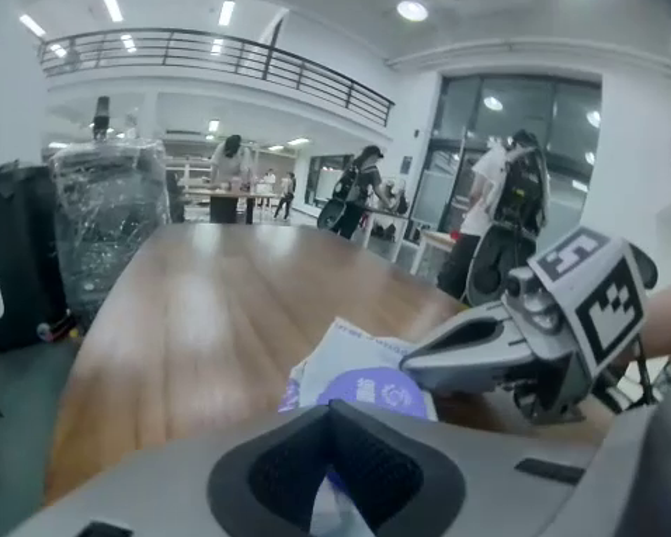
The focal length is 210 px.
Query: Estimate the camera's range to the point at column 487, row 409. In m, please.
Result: 0.163 m
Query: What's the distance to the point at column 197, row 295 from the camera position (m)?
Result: 0.236 m
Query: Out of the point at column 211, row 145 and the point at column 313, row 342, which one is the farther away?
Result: the point at column 211, row 145
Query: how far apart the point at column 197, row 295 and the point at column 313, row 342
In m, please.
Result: 0.162 m
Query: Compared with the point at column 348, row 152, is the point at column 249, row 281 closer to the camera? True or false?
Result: true
